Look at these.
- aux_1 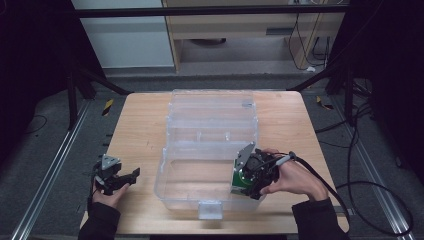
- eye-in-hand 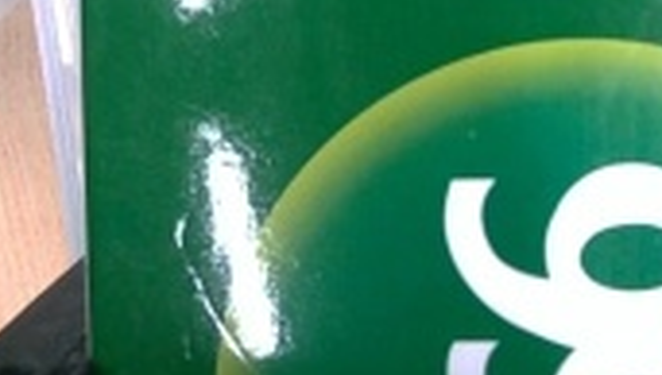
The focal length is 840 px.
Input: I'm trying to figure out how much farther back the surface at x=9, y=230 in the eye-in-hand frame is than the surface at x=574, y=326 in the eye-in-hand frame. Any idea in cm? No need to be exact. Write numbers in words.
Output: sixteen centimetres
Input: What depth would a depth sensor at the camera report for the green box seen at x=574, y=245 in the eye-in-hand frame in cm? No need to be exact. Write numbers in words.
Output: six centimetres
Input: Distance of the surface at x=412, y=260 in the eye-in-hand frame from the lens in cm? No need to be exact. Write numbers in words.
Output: six centimetres
